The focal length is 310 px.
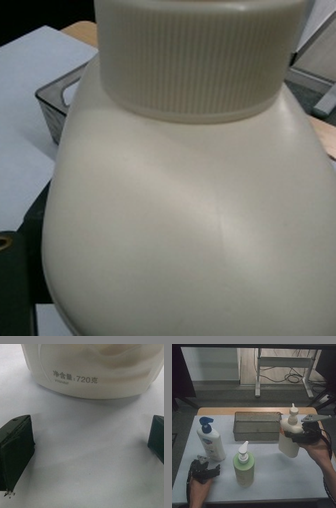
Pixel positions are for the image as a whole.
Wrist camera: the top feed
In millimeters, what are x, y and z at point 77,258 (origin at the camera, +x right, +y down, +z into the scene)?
(-19, 19, 61)

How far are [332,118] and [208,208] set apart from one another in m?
1.555

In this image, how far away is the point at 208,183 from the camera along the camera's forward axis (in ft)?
0.211

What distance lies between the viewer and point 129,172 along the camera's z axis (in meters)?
0.066

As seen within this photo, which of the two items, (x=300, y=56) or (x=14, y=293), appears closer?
(x=14, y=293)

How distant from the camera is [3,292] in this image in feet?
0.201

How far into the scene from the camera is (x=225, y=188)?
64 mm

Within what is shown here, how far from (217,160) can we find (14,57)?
1.823 ft

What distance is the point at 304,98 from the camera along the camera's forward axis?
150.5 cm

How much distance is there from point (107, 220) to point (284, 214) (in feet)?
0.120

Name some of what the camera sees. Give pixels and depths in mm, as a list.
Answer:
- cream bottle (202, 210): 61 mm

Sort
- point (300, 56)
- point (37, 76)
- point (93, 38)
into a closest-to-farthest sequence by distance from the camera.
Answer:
1. point (37, 76)
2. point (93, 38)
3. point (300, 56)

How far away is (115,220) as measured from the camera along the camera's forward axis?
0.062 m

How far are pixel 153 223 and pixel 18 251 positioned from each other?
0.128ft

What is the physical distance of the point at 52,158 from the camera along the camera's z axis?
14.57 inches

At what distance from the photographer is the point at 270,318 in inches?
2.16

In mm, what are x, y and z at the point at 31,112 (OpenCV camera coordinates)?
(-197, -80, 422)

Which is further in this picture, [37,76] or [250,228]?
[37,76]
